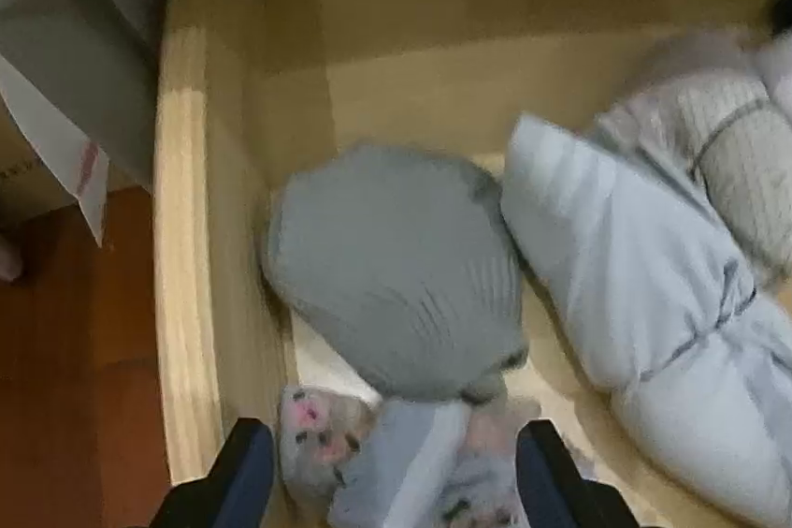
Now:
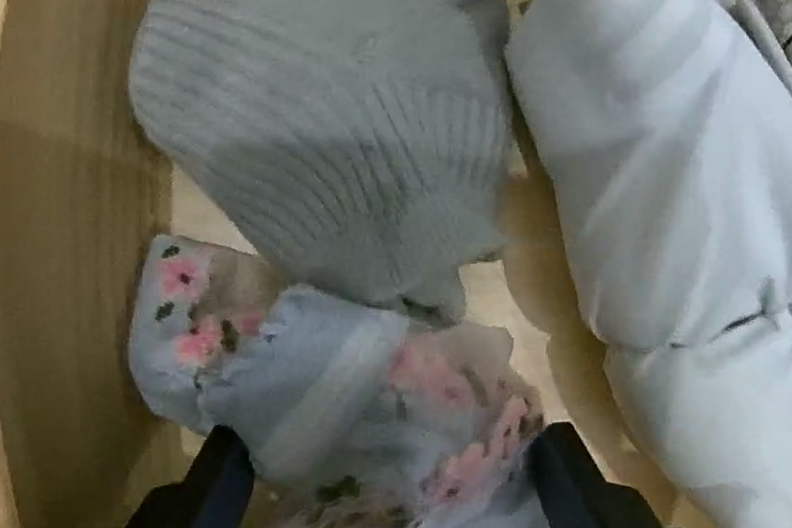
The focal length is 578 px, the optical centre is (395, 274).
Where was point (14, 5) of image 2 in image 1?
[203, 217]
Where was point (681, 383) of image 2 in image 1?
[654, 401]
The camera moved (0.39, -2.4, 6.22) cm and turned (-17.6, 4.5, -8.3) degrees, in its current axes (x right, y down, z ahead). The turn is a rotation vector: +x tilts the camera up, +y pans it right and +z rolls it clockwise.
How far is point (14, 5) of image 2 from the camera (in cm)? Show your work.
Match in image 1: (203, 217)
Lens distortion: too large to triangulate
Estimated depth ≈ 7.0 cm
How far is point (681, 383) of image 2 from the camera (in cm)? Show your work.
Match in image 1: (654, 401)
Lens distortion: too large to triangulate
Estimated depth ≈ 10.4 cm
